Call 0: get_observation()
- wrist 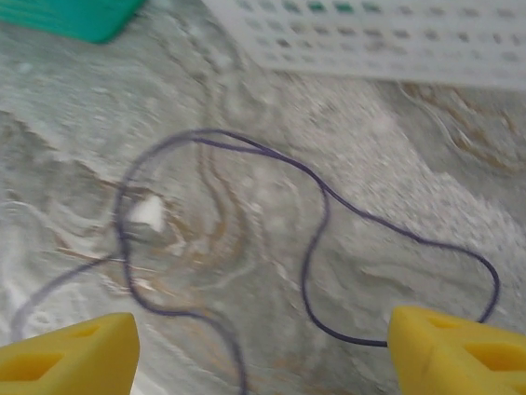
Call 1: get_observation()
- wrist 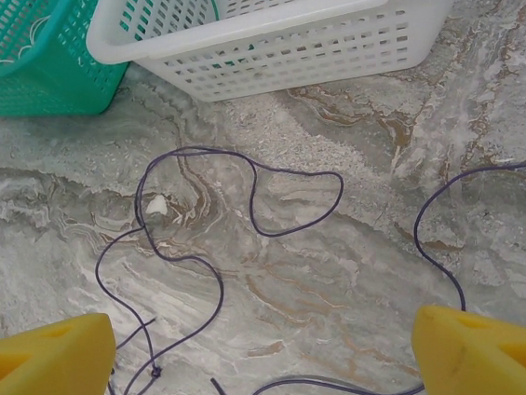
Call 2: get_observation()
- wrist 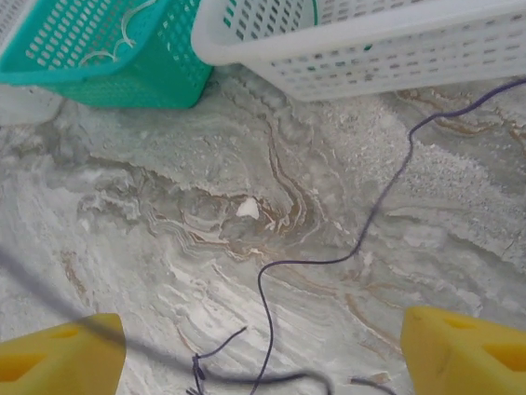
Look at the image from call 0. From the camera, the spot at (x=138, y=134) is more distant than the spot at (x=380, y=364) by 7.6 cm.
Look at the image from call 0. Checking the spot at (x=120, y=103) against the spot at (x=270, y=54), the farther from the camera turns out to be the spot at (x=120, y=103).
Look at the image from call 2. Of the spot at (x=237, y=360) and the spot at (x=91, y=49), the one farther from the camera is the spot at (x=91, y=49).
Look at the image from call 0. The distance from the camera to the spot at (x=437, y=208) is 15.7 cm.
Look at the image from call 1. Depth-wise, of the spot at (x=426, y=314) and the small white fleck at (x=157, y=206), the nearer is the spot at (x=426, y=314).
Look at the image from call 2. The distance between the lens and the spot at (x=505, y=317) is 19.5 cm.
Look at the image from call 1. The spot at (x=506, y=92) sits 24.1 cm from the camera.
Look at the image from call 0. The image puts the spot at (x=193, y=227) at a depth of 17.9 cm.
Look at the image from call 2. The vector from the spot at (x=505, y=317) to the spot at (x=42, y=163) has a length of 52.5 cm.
